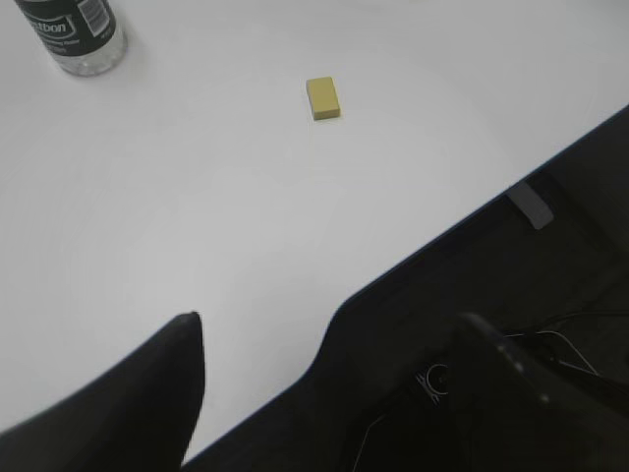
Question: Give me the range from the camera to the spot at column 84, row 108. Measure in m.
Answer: It's roughly 0.382 m from the lens.

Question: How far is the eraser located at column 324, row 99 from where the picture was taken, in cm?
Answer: Approximately 37.6 cm.

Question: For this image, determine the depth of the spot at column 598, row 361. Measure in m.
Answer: About 0.937 m.

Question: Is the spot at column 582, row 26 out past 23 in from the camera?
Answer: no

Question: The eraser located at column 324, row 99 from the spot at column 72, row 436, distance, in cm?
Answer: Approximately 33.3 cm.

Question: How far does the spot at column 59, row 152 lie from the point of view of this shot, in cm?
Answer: Estimated at 36.6 cm.

